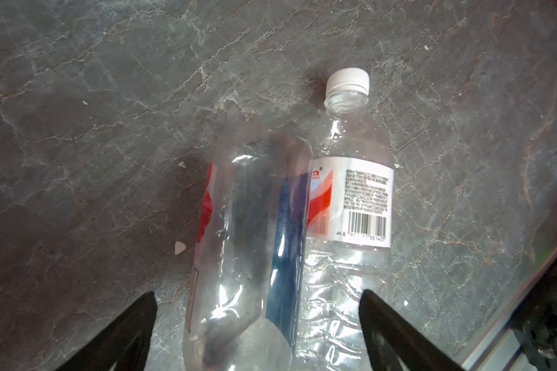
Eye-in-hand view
How far are the tips of the gripper jaws from the blue label near (291, 222)? Tell me briefly.
My estimate: 5 centimeters.

How far are the tips of the gripper jaws from the white cap near (349, 79)? Tell me briefly.
My estimate: 16 centimeters.

